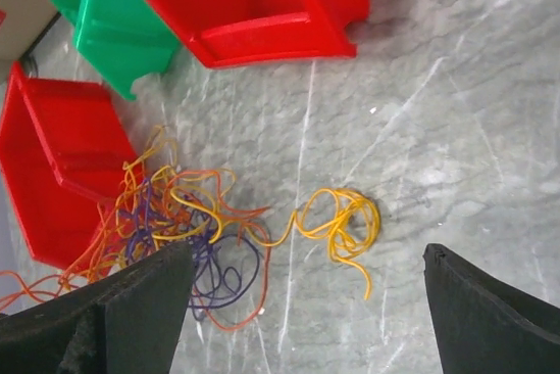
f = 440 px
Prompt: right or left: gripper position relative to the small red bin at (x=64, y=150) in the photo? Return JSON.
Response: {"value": "right"}

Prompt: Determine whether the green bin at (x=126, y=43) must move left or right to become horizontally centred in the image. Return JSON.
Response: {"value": "right"}

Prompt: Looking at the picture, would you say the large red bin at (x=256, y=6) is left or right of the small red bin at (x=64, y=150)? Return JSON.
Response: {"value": "right"}

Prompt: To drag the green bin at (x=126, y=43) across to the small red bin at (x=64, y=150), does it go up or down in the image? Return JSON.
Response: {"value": "down"}

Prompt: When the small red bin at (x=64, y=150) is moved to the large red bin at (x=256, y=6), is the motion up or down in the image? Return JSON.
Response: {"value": "up"}

